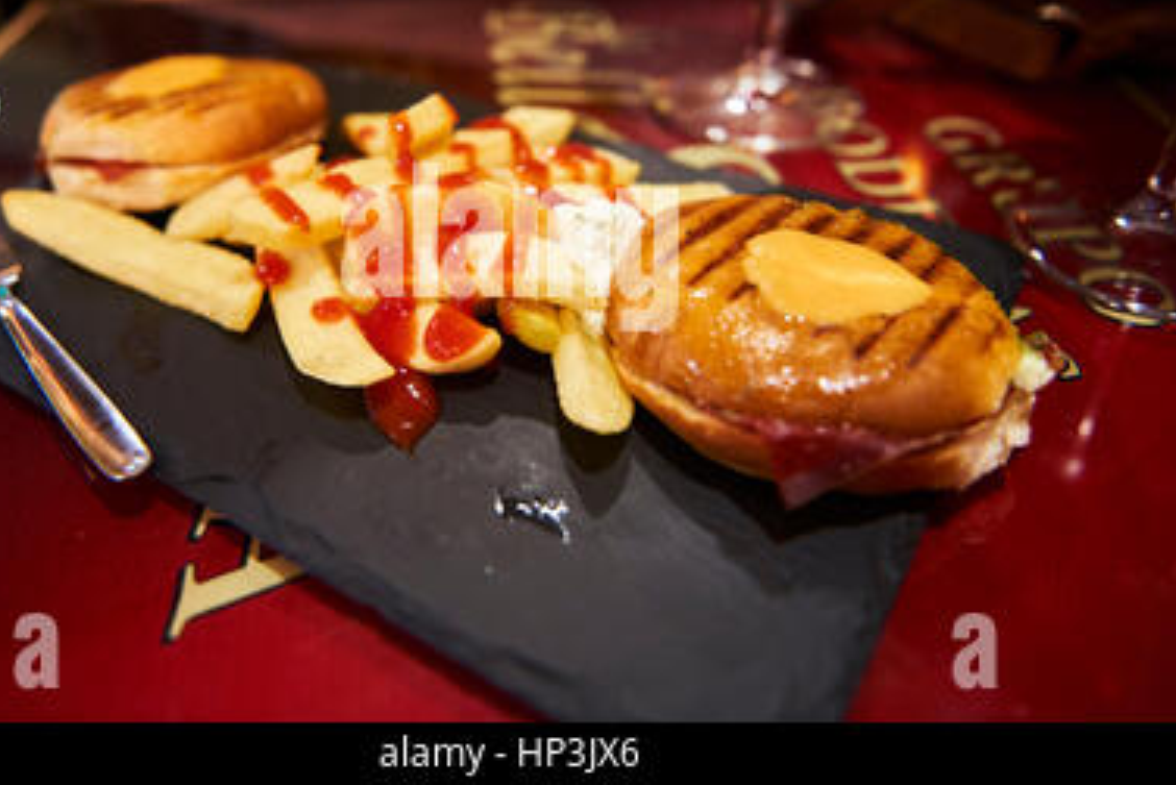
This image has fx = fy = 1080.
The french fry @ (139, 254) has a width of 0.016 m.
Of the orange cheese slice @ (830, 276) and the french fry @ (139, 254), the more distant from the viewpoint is the french fry.
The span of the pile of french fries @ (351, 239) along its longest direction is 0.168 m.
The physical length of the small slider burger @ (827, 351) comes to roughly 0.086 m.
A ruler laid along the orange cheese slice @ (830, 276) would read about 0.039 m.
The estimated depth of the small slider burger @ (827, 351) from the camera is 0.214 m.
